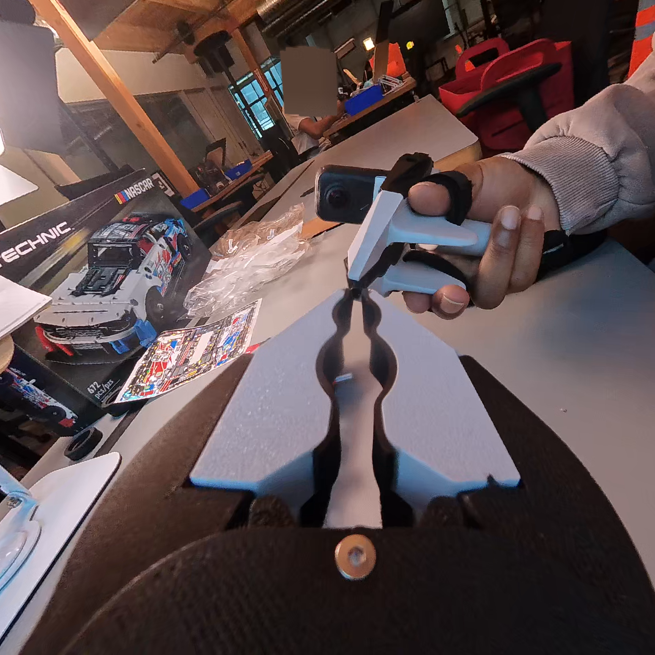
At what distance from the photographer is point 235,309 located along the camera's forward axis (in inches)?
24.61

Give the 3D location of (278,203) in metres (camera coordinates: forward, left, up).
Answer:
(1.102, 0.149, 0.399)

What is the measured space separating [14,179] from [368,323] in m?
0.737

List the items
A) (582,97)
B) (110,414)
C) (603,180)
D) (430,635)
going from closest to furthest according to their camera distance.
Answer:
(430,635)
(603,180)
(110,414)
(582,97)

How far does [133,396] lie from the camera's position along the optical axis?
50.5 cm

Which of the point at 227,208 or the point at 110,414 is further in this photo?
the point at 227,208

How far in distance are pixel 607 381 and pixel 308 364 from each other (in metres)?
0.199

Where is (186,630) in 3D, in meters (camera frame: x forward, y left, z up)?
(0.045, 0.017, -0.038)

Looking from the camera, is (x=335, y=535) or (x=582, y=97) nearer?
(x=335, y=535)

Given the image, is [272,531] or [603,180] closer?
[272,531]

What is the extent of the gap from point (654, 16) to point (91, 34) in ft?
15.384

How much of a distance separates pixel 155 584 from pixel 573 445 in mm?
203

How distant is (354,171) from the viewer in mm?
273

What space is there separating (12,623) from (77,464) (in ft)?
0.629

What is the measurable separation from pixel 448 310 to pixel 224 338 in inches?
16.75

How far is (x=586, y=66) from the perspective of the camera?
79.2cm

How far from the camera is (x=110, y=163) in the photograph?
6.813 ft

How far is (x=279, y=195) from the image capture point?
1226 mm

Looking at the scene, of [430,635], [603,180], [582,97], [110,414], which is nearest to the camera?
[430,635]

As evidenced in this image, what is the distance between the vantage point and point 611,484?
154mm

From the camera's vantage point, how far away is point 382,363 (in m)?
0.100

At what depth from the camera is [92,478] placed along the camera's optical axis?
409 millimetres

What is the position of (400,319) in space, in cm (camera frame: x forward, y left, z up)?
(11.0, -2.4, 0.3)
